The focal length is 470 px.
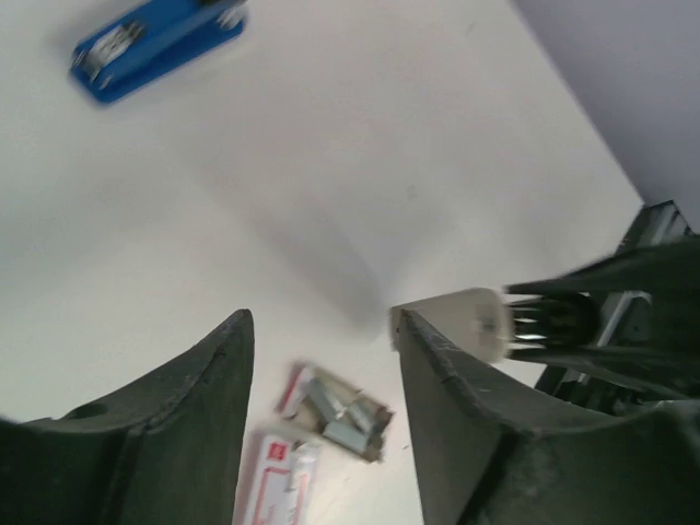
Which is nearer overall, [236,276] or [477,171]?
[236,276]

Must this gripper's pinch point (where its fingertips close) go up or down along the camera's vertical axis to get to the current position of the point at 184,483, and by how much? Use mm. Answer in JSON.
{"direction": "down", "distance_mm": 18}

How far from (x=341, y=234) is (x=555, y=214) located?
0.29 m

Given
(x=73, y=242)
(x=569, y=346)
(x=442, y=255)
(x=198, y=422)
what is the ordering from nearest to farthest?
(x=198, y=422), (x=569, y=346), (x=73, y=242), (x=442, y=255)

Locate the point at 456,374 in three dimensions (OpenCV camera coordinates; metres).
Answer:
(0.021, 0.022, 0.092)

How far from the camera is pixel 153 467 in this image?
0.207 ft

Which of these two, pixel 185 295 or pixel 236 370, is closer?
pixel 236 370

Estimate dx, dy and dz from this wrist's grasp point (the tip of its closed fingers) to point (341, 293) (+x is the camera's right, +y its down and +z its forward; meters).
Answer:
(0.001, 0.006, 0.219)

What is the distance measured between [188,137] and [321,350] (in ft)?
0.60

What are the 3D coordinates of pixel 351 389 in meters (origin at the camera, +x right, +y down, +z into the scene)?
(0.001, 0.094, 0.349)

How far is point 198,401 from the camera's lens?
0.274 ft

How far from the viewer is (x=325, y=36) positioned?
43.6cm

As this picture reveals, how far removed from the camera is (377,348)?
0.37m

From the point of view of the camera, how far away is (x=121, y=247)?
293 mm

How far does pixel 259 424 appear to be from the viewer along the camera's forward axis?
0.31 meters

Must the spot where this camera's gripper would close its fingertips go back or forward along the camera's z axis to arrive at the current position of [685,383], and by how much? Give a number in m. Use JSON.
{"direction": "forward", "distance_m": 0.051}

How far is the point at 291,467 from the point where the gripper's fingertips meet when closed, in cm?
18.6

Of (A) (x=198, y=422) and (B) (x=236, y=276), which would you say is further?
(B) (x=236, y=276)

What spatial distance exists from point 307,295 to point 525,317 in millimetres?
168

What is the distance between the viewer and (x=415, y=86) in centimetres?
47.9

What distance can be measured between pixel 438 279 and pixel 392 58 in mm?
228

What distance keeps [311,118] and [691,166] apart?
561 millimetres

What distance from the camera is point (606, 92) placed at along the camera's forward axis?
0.67 m

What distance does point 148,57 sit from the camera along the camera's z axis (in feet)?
1.02

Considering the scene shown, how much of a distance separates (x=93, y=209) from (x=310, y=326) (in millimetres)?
164

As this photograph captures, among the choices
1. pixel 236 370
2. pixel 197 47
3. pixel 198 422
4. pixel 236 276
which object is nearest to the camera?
pixel 198 422

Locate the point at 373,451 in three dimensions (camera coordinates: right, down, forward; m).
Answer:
(0.016, 0.135, 0.336)
